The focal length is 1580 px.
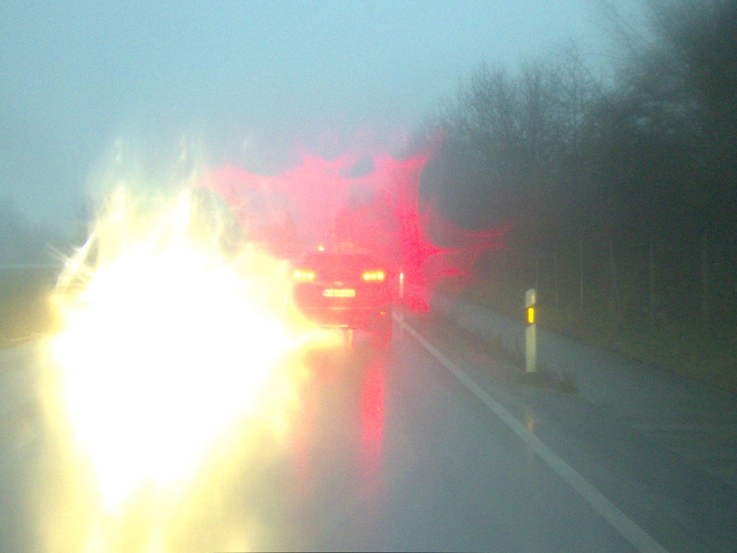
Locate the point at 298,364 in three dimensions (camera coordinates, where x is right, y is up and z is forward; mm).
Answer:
(-1097, -1363, 24622)

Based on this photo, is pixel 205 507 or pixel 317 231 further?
pixel 317 231

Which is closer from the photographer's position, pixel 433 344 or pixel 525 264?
pixel 525 264

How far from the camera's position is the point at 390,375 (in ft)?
80.9

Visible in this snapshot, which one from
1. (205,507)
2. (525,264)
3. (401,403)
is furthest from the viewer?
(401,403)

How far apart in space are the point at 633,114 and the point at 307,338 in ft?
39.7

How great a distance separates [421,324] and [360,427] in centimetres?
185

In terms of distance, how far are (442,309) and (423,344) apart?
615 mm

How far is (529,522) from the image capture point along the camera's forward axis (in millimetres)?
8985

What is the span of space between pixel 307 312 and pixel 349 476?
8.54ft

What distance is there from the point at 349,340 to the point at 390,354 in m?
0.72

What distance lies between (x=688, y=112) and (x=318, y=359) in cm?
1113

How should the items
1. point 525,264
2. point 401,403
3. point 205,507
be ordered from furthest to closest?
1. point 401,403
2. point 525,264
3. point 205,507

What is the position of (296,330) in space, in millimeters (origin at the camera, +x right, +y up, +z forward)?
(-1113, -831, 24465)

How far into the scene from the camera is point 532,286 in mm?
20328

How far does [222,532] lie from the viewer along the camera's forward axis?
872 centimetres

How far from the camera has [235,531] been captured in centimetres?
855

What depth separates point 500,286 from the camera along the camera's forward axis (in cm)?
2020

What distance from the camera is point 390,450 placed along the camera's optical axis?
2427 cm

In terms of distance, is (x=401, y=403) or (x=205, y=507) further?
(x=401, y=403)

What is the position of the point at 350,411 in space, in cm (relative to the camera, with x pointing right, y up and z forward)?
(-27, -208, 2442)

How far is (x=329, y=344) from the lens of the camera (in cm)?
2454

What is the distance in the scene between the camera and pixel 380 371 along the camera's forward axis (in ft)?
80.3
